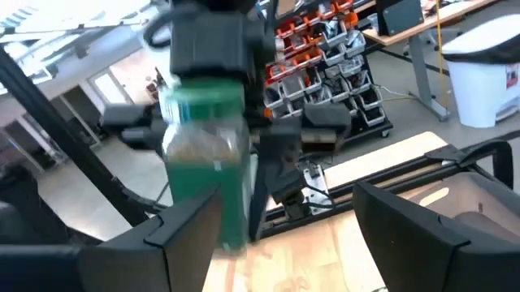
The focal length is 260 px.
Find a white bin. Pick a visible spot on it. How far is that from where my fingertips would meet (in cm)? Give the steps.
Where the fingertips would meet: at (286, 192), depth ≈ 10.9 cm
White bin: at (481, 53), depth ≈ 152.6 cm
Ahead = object depth - fingertip depth = 152.6 - 10.9 = 141.7 cm
Right of the fingertips ≈ 128.1 cm
Down from the fingertips ≈ -57.1 cm
Straight-line distance = sqrt(ahead^2 + right^2 + down^2) = sqrt(141.7^2 + 128.1^2 + (-57.1)^2) = 199.4 cm
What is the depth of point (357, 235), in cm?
53.2
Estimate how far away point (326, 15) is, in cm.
184.8
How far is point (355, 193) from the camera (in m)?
0.106
